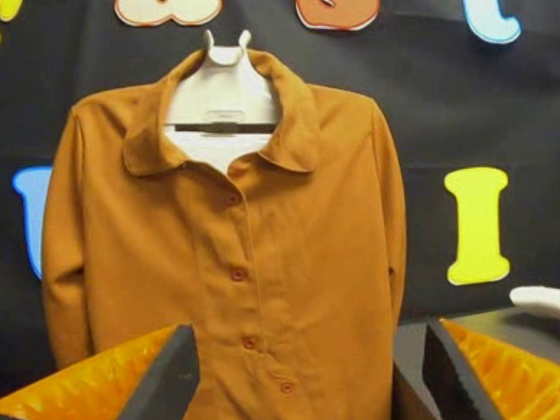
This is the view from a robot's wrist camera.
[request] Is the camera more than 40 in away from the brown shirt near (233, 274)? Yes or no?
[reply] No
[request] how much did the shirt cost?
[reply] can't tell from a photo
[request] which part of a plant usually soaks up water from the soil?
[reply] the roots
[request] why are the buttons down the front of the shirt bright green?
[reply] they aren't green, they're a reddish brown.
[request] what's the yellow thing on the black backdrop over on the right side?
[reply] a cutout letter i
